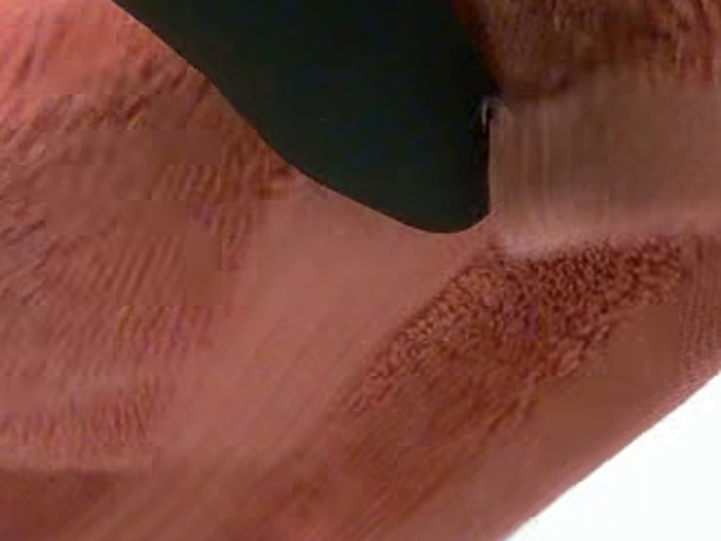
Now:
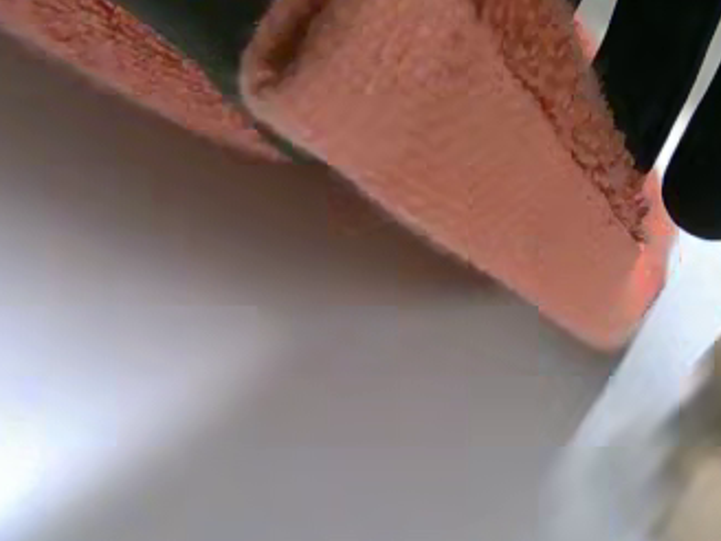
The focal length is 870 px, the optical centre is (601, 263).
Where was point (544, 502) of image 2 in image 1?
out of view
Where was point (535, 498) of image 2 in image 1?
out of view
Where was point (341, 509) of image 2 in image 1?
out of view
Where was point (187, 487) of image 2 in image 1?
out of view
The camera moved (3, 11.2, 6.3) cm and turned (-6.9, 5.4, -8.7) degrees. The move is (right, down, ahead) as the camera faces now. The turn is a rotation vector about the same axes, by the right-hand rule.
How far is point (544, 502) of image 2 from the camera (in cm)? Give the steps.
Same point in image 1: out of view, so can't triangulate
Estimated depth ≈ 21.6 cm
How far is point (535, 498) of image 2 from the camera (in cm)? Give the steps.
Same point in image 1: out of view, so can't triangulate
Estimated depth ≈ 21.6 cm
